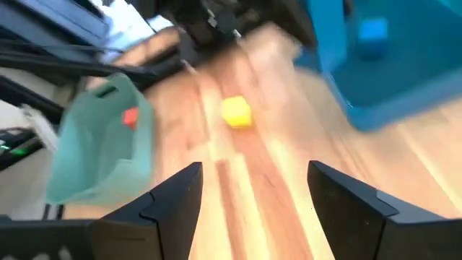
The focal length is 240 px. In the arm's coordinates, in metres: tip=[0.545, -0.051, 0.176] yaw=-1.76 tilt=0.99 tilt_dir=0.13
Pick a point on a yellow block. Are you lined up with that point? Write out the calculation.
Yellow block: pixel (236, 112)
Going straight down, the gripper lands at: (318, 229)
Gap right in the picture ≈ -0.076 m
Gap up in the picture ≈ 0.149 m
Picture right, in the arm's axes = (cos(yaw), sin(yaw)) = (cos(-1.76), sin(-1.76)) = (-0.188, -0.982)
Picture up, in the arm's axes = (-sin(yaw), cos(yaw)) = (0.982, -0.188)
Move = gap right × picture right + gap up × picture up = -0.076 × (-0.188, -0.982) + 0.149 × (0.982, -0.188) = (0.161, 0.047) m
New position = tip + move = (0.545, -0.051) + (0.161, 0.047) = (0.706, -0.004) m
Length of the move = √(0.161² + 0.047²) = 0.168 m
Lined up (within 0.02 m)? 0.168 ≥ 0.02, so no
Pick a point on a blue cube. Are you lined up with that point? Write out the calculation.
Blue cube: pixel (372, 31)
Going straight down, the gripper lands at: (318, 229)
Gap right in the picture ≈ 0.108 m
Gap up in the picture ≈ 0.210 m
Picture right, in the arm's axes = (cos(yaw), sin(yaw)) = (cos(-1.76), sin(-1.76)) = (-0.188, -0.982)
Picture up, in the arm's axes = (-sin(yaw), cos(yaw)) = (0.982, -0.188)
Move = gap right × picture right + gap up × picture up = 0.108 × (-0.188, -0.982) + 0.210 × (0.982, -0.188) = (0.186, -0.146) m
New position = tip + move = (0.545, -0.051) + (0.186, -0.146) = (0.731, -0.197) m
Length of the move = √(0.186² + (-0.146)²) = 0.236 m
Lined up (within 0.02 m)? 0.236 ≥ 0.02, so no
